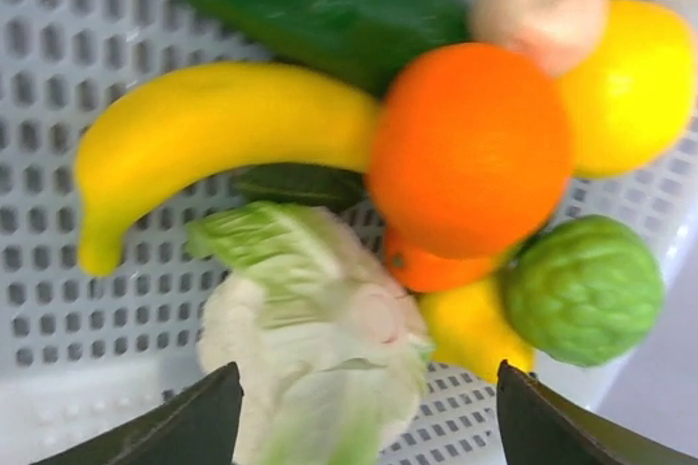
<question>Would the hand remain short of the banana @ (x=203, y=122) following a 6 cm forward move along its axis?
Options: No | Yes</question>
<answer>Yes</answer>
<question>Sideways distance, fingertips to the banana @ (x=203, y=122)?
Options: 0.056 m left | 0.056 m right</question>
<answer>0.056 m left</answer>
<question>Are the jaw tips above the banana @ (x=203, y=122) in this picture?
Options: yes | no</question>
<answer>no</answer>
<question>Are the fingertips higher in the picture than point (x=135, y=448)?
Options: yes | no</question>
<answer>yes</answer>
